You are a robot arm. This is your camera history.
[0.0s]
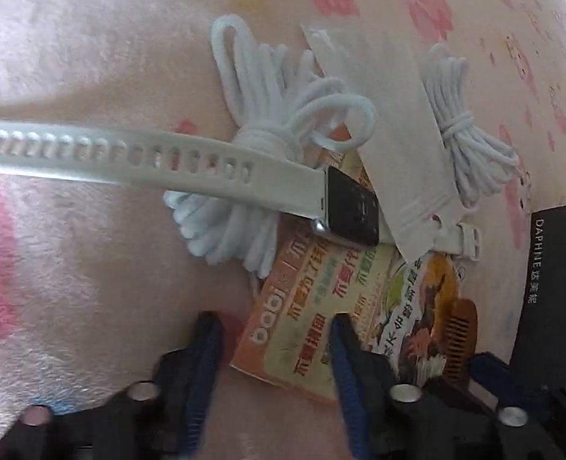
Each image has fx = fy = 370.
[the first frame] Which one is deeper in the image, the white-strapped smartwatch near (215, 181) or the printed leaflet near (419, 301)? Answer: printed leaflet
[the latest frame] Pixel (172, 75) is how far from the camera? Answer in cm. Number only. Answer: 10.8
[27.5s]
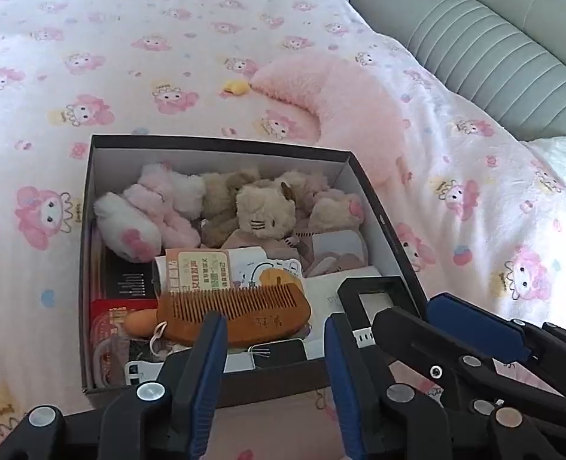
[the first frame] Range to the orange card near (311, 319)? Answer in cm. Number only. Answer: 12.9
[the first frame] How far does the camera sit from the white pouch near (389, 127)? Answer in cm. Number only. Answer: 16.1
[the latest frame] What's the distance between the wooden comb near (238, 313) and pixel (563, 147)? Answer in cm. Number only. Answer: 75.8
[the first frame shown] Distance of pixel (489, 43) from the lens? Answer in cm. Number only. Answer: 27.7
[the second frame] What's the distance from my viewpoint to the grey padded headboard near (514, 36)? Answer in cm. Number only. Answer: 74.6
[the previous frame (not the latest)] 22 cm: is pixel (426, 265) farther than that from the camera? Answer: Nope.
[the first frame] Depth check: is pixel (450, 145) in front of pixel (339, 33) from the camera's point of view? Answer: Nope.
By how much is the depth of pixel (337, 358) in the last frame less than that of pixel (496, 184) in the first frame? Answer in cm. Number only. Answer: 7.8
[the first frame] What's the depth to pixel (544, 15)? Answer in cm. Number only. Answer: 57.6
